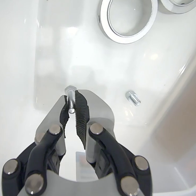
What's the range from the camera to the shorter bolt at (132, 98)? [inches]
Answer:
Roughly 6.3 in from the viewpoint.
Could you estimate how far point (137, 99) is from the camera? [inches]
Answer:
Around 6.2 in.
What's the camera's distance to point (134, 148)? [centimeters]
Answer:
21.4 cm.
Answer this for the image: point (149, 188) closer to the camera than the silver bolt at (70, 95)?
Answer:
Yes.
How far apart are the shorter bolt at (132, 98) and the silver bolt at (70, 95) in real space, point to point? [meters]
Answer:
Looks like 0.078 m.
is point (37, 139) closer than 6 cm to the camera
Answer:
No.
